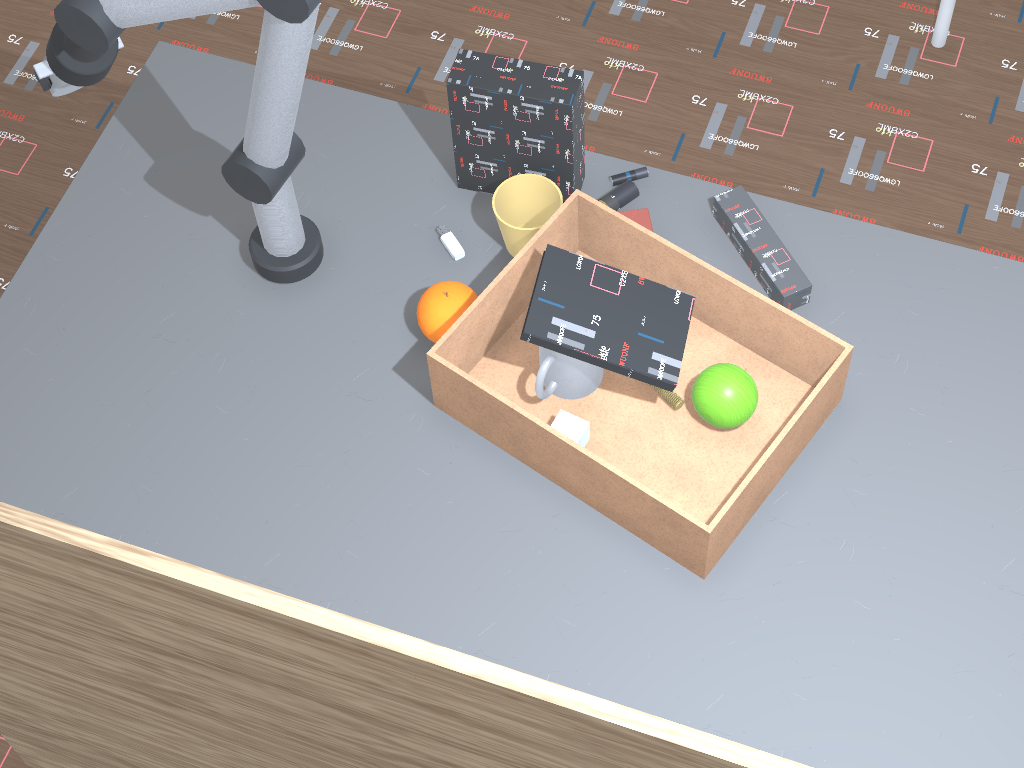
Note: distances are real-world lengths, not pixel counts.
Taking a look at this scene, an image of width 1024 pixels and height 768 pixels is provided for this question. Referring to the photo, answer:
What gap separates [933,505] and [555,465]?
0.45 m

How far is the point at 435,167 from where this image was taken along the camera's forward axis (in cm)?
233.4

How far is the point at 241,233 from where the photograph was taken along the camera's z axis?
7.513 feet

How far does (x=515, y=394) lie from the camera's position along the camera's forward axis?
7.016 feet

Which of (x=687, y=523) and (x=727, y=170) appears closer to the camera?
(x=687, y=523)

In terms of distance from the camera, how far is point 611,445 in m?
2.10

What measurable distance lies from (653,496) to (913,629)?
13.21 inches

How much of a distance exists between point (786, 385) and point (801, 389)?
1.9 cm

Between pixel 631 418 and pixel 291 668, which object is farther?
pixel 631 418

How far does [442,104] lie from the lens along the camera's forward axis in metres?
3.44

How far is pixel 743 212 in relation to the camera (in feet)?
7.30

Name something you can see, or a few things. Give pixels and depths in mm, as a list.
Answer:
- battery (629, 176): 2296 mm
- cup (524, 208): 2254 mm

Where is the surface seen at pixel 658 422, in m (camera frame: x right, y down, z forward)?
(0.179, 0.047, 2.109)

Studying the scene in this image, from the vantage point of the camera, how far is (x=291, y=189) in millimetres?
2139

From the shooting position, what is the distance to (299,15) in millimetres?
1747

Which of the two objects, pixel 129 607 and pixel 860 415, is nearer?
pixel 129 607

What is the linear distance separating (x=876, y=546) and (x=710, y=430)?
0.795 feet

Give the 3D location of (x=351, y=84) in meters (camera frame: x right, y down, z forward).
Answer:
(-0.322, -0.602, 3.476)
